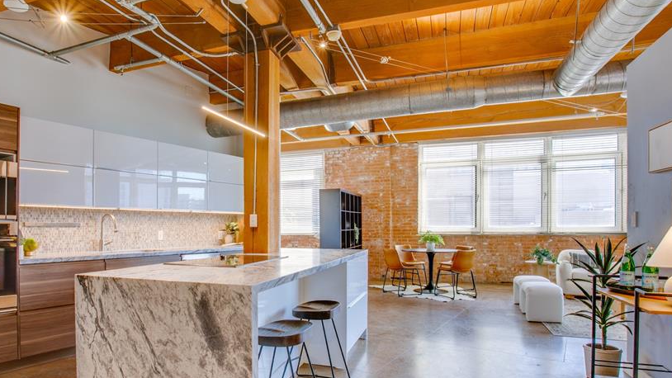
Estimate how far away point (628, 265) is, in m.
2.74
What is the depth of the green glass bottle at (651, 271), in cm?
252.1
